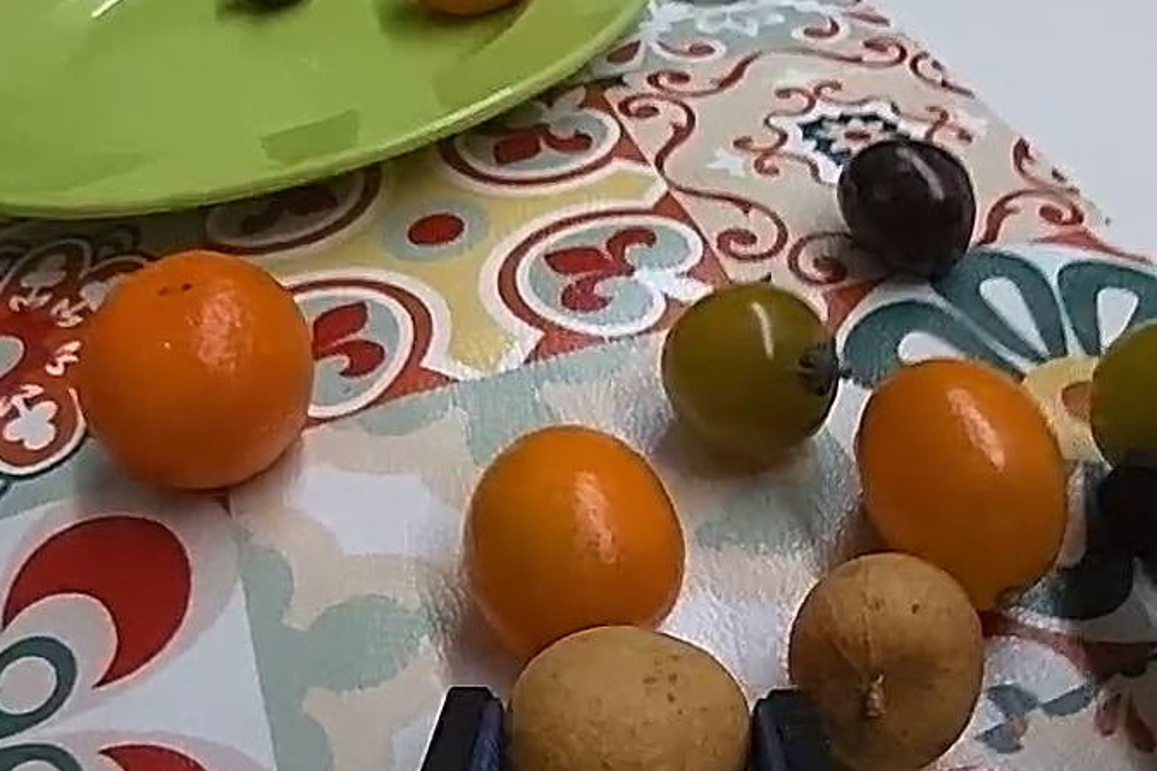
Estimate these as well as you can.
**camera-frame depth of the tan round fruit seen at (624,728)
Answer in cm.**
about 10.4 cm

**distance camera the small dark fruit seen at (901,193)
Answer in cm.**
about 19.2 cm

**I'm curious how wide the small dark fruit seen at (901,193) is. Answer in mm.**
about 28 mm

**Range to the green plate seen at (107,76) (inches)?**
about 10.2 in

